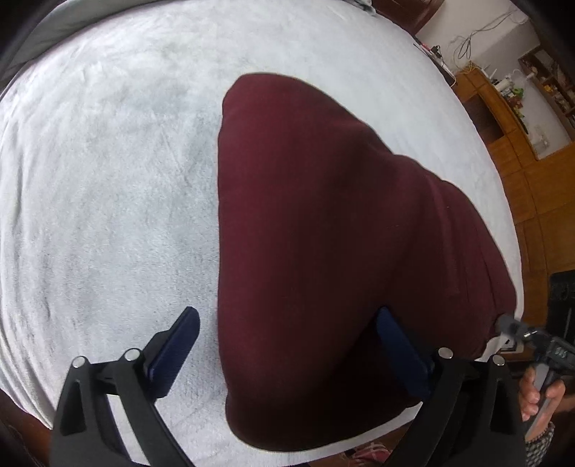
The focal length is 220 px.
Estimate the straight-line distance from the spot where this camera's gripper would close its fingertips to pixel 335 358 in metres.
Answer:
0.047

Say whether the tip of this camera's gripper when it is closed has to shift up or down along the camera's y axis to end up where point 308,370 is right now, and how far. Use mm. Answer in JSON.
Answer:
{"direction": "down", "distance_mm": 27}

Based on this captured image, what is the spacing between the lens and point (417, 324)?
11.4cm

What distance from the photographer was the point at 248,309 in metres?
0.097

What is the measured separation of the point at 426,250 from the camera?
0.124 meters

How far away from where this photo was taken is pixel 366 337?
11.1 centimetres

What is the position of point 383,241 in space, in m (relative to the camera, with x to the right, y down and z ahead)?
(0.057, -0.001, 0.118)

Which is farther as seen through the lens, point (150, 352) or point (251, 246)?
point (251, 246)

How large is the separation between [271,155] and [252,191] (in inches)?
0.86

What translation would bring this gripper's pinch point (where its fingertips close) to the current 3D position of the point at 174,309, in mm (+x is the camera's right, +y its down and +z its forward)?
(-74, 11, 3)

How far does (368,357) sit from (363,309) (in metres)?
0.031

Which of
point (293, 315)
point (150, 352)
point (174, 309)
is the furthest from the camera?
point (174, 309)

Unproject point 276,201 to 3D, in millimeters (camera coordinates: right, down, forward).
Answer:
(-4, -20, 105)

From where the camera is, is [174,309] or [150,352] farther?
[174,309]

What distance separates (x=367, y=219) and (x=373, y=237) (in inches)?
0.43

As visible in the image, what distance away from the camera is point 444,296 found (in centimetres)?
12.0

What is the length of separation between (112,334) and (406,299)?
0.652 feet

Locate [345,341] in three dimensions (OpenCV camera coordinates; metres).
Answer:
(0.033, 0.052, 0.106)

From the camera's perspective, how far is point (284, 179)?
0.349ft

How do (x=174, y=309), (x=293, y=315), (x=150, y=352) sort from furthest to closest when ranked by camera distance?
(x=174, y=309) > (x=293, y=315) > (x=150, y=352)

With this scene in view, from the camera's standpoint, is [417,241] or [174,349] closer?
[174,349]

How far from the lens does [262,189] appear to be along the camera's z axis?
0.349 ft

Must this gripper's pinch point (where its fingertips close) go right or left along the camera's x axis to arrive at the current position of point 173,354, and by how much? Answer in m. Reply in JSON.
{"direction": "left", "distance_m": 0.048}

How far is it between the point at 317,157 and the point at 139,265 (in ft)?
0.449

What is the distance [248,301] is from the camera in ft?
0.320

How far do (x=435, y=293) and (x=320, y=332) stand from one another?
3.36 inches

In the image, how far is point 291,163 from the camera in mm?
108
